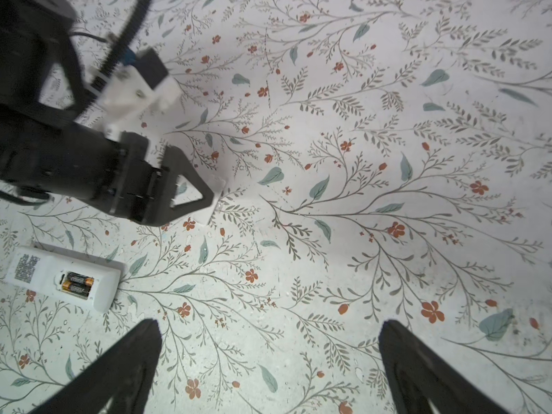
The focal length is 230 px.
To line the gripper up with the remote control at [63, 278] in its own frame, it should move 26.4 cm left and 12.9 cm down.
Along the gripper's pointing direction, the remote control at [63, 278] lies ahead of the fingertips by 16.5 cm.
